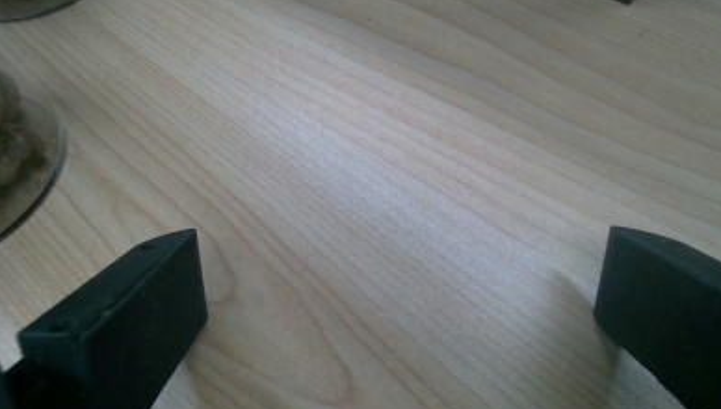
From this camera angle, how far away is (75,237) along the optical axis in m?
0.096

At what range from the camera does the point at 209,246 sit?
9.4 centimetres

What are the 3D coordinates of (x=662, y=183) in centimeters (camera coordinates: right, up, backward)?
(7.7, 0.5, -10.3)

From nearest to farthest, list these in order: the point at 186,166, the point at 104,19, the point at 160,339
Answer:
the point at 160,339 → the point at 186,166 → the point at 104,19

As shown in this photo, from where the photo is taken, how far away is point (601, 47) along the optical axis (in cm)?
12.7

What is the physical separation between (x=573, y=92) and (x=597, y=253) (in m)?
0.051

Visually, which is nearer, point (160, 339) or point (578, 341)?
point (160, 339)

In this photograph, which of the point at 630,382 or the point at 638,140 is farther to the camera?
the point at 638,140

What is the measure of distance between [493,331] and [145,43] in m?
0.131

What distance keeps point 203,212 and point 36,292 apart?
3.9 cm

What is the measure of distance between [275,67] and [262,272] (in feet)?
0.212

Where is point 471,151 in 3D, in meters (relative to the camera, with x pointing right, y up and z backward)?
(0.029, 0.014, -0.107)

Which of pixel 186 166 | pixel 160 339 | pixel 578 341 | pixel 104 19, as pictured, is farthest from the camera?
pixel 104 19

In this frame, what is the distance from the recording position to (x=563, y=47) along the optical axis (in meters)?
0.127

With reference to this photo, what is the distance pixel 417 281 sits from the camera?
0.090 m

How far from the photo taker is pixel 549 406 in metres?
0.078

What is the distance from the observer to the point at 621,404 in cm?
7.8

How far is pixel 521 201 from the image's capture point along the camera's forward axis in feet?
0.329

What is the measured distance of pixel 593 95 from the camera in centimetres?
11.7

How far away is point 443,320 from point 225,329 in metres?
0.046

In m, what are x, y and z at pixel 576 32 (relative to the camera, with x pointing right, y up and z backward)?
(0.070, 0.055, -0.130)

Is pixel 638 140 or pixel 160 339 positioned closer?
pixel 160 339

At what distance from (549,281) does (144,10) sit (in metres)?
0.148
